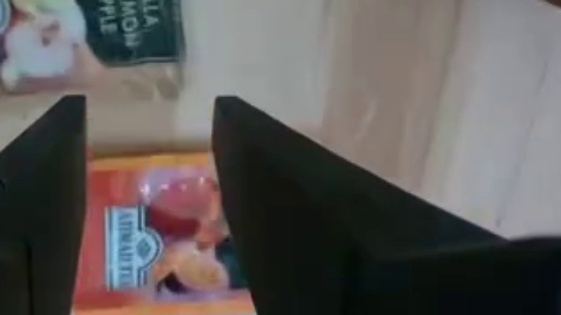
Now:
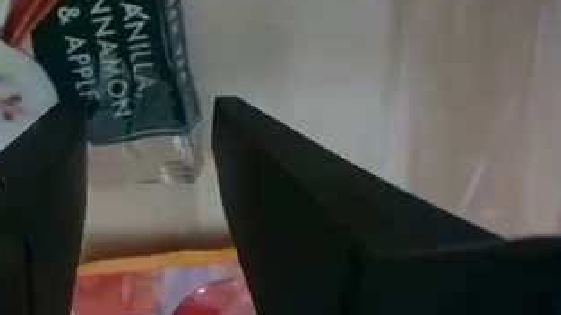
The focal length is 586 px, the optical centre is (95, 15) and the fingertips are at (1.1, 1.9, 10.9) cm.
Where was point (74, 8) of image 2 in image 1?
out of view
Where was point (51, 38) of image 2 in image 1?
out of view
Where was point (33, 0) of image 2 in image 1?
out of view
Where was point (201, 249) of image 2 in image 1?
[177, 153]
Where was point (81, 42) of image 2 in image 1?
out of view
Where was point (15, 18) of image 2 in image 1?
out of view
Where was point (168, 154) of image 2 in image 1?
[160, 77]
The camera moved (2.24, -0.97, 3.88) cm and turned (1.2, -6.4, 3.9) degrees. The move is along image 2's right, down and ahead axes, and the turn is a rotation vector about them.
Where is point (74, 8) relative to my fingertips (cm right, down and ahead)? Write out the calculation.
In image 1: out of view, so can't triangulate
Estimated depth ≈ 10.7 cm
Right of the camera = (x − centre x) × depth / focal length = (74 − 95) × 10.7 / 586 = -0.4 cm
Down from the camera = (y − centre y) × depth / focal length = (8 − 15) × 10.7 / 586 = -0.1 cm
From the fingertips = (right, down, depth) − fingertips = (-0.4, -0.1, 10.7) − (1.1, 1.9, 10.9) = (-1.5, -2.0, -0.2) cm
Would closing now pinch that exact spot? no
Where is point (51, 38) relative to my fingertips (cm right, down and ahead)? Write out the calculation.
In image 1: out of view, so can't triangulate
Estimated depth ≈ 10.9 cm
Right of the camera = (x − centre x) × depth / focal length = (51 − 95) × 10.9 / 586 = -0.8 cm
Down from the camera = (y − centre y) × depth / focal length = (38 − 15) × 10.9 / 586 = 0.4 cm
From the fingertips = (right, down, depth) − fingertips = (-0.8, 0.4, 10.9) − (1.1, 1.9, 10.9) = (-1.9, -1.5, 0.0) cm
Would closing now pinch that exact spot? maybe
